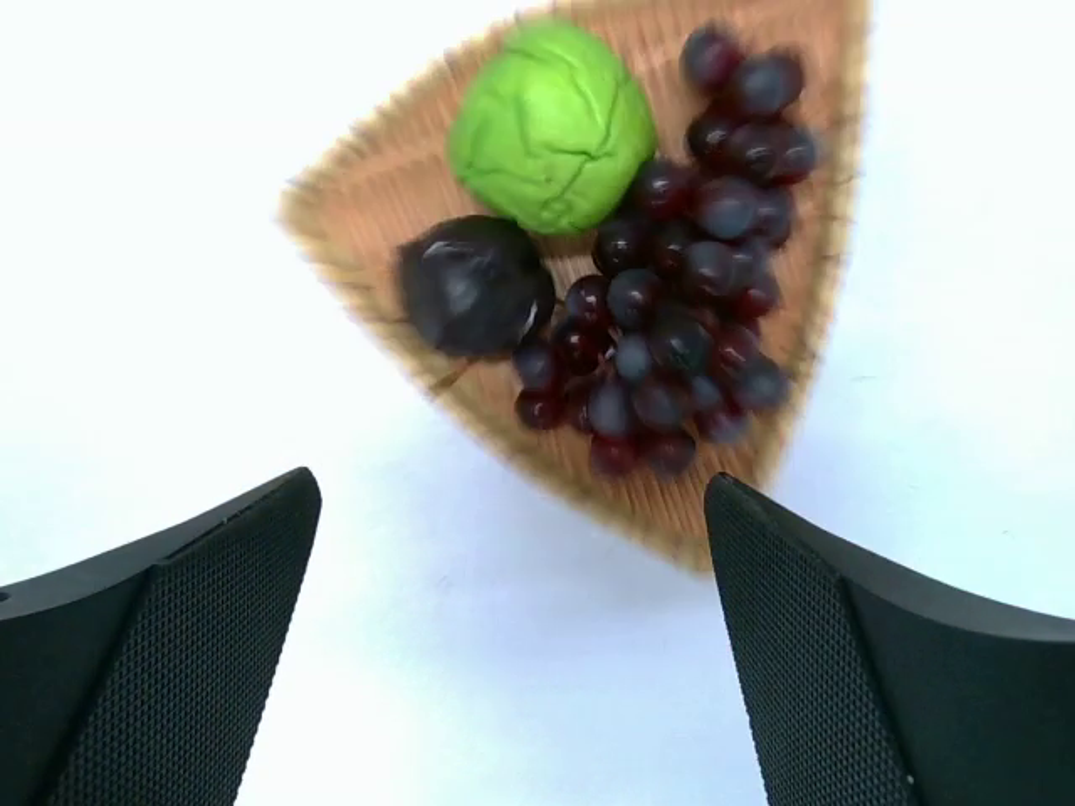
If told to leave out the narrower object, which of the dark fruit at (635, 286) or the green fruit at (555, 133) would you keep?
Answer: the green fruit
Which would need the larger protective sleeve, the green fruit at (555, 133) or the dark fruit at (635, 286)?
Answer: the green fruit
